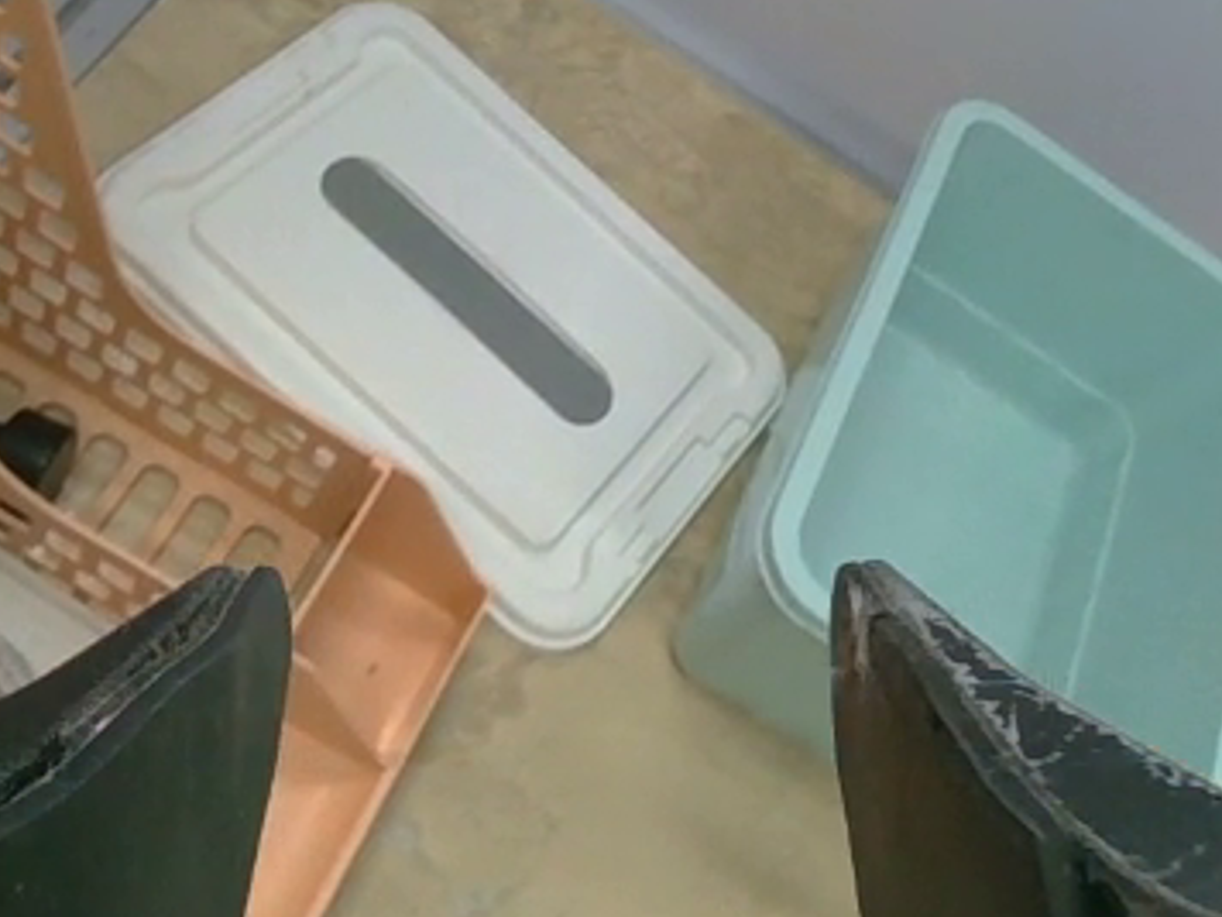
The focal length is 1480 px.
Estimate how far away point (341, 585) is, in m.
0.60
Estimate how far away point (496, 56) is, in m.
0.77
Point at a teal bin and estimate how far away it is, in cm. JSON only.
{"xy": [1041, 410], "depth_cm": 78.6}
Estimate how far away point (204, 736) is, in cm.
11.7
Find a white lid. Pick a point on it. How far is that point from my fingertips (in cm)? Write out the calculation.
Where the fingertips would meet: at (555, 597), depth ≈ 14.8 cm
White lid: at (362, 228), depth ≈ 67.2 cm
Ahead = object depth - fingertip depth = 67.2 - 14.8 = 52.4 cm
Right of the fingertips ≈ -11.6 cm
Down from the fingertips ≈ -7.9 cm
Distance = √(ahead² + right² + down²) = √(52.4² + (-11.6)² + (-7.9)²) = 54.2 cm
